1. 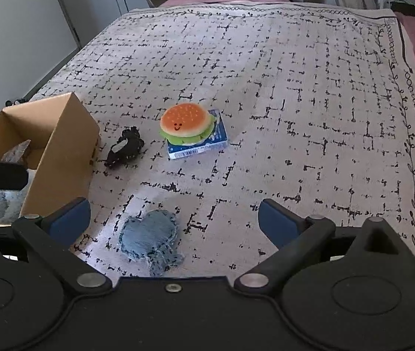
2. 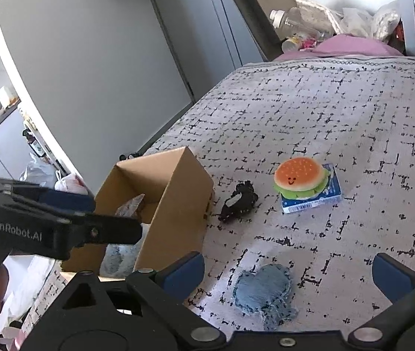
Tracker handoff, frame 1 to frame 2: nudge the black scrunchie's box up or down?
Down.

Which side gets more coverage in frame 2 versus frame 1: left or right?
Left.

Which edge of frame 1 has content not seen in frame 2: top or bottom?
Bottom.

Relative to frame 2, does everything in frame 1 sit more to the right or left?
Left.

